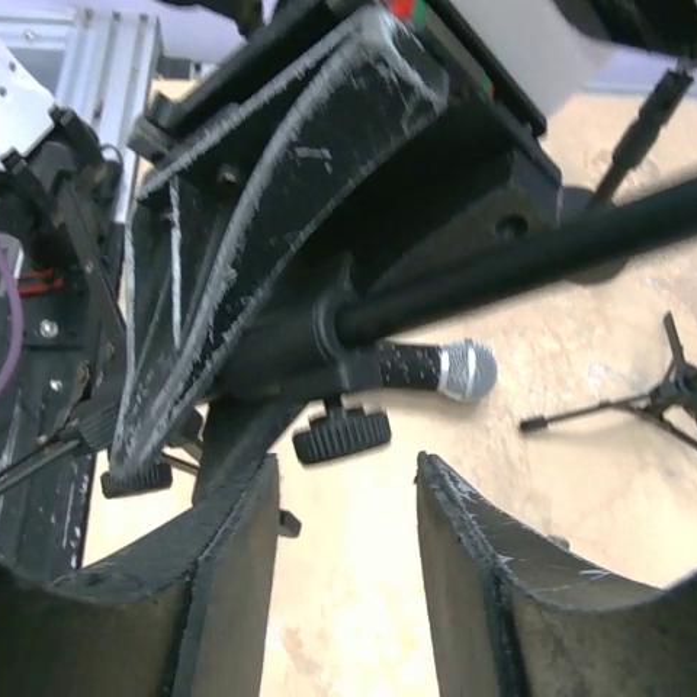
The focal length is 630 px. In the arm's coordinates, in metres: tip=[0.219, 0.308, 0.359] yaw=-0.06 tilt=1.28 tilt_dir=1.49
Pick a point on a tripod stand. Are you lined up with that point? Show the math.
Tripod stand: pixel (689, 391)
Spot straight below the gripper: (347, 468)
Error right in the picture ≈ 0.280 m
Error up in the picture ≈ 0.147 m
Picture right, in the arm's axes = (cos(yaw), sin(yaw)) = (cos(-0.06), sin(-0.06)) = (0.998, -0.060)
Picture up, in the arm's axes = (-sin(yaw), cos(yaw)) = (0.060, 0.998)
Move = error right × picture right + error up × picture up = 0.280 × (0.998, -0.060) + 0.147 × (0.060, 0.998) = (0.288, 0.130) m
Target = tip + move = (0.219, 0.308) + (0.288, 0.130) = (0.507, 0.438) m
Distance to move = √(0.288² + 0.130²) = 0.316 m
Lined up (within 0.02 m)? 0.316 ≥ 0.02, so no
